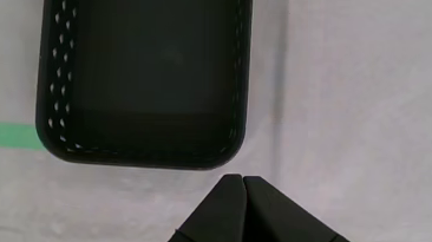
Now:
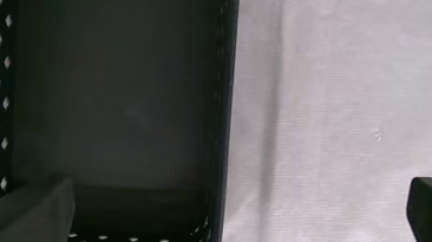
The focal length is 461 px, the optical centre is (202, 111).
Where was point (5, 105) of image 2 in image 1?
[71, 45]
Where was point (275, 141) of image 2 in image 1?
[284, 75]
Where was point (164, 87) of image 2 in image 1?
[195, 34]
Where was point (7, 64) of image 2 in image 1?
[74, 14]
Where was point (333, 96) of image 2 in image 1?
[329, 39]
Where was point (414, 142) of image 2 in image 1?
[395, 75]
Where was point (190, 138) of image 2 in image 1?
[216, 73]
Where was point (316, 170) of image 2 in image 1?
[318, 99]
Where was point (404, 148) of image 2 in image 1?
[387, 80]
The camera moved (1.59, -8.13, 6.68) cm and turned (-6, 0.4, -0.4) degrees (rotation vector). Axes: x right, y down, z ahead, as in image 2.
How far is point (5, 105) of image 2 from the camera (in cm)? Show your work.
Match in image 1: (71, 45)
Lens distortion: small
With the camera's turn undone = (71, 45) rotated by (6, -0.4, 0.4) degrees = (65, -6)
Disparity in y = -6 - 105 = -111 px
Pixels from centre = -6 - 111 = -117 px
Depth = (focal length * move down - pixels from centre * move ahead) / disparity = (461 * (-8.13) - (-117) * 6.68) / (-111) = (-3747.93 - (-781.56)) / (-111) = -2966.37 / (-111) = 26.7 cm
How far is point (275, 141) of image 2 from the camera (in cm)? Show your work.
Match in image 1: (284, 75)
Lens distortion: small
With the camera's turn undone = (284, 75) rotated by (6, -0.4, 0.4) degrees = (282, 26)
Disparity in y = 26 - 141 = -115 px
Pixels from centre = 26 - 111 = -85 px
Depth = (focal length * move down - pixels from centre * move ahead) / disparity = (461 * (-8.13) - (-85) * 6.68) / (-115) = (-3747.93 - (-567.8)) / (-115) = -3180.13 / (-115) = 27.7 cm
